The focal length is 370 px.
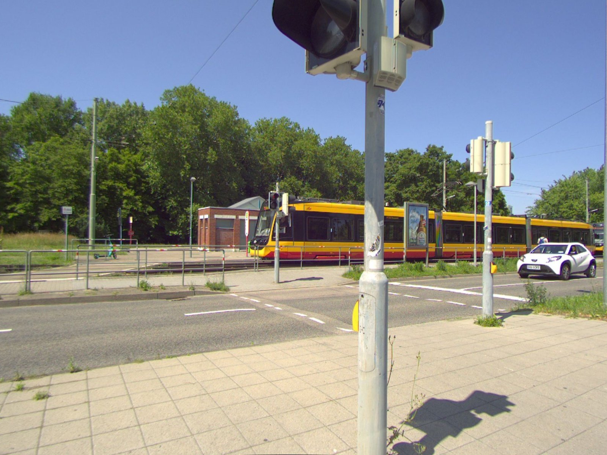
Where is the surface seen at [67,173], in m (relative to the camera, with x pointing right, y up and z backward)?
(-28.12, 6.15, -43.59)

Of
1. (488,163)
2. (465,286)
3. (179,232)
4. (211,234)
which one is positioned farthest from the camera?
(179,232)

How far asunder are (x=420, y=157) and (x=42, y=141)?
54313mm

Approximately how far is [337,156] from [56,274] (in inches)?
2798

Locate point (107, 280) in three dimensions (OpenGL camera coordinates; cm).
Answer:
(-588, -152, -1099)

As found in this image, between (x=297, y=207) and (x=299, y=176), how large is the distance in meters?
58.5

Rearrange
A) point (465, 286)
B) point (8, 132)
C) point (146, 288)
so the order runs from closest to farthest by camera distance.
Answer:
point (146, 288), point (465, 286), point (8, 132)

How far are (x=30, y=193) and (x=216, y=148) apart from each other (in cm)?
2500

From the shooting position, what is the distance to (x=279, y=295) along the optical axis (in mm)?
9816

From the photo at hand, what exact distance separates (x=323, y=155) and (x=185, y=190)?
83.0ft

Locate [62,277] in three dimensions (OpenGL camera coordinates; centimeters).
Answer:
(-728, -146, -1102)

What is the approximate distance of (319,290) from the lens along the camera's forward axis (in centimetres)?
1099

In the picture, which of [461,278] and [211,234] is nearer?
[461,278]

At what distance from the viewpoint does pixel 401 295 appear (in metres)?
10.1

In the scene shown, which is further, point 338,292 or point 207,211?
point 207,211

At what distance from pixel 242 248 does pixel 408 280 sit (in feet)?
58.8

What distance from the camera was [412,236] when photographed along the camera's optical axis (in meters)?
16.5

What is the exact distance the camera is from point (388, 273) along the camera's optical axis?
47.8ft

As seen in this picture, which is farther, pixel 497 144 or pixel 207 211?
pixel 207 211

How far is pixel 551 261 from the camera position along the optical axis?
15.4 metres

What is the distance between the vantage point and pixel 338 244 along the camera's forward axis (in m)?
21.2

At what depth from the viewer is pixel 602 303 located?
750 cm

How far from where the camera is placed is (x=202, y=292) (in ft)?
34.2
